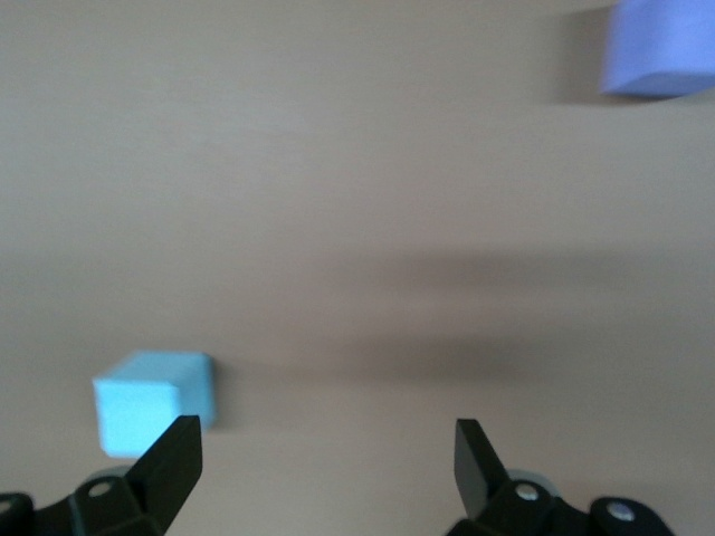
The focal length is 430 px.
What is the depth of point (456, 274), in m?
0.350
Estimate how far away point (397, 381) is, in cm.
36.9
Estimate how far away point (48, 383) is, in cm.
38.1
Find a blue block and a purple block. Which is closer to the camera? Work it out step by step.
Blue block: at (151, 403), depth ~ 31.6 cm
Purple block: at (659, 46), depth ~ 25.9 cm
Compare the depths: 25.9 < 31.6
Closer to the camera: purple block
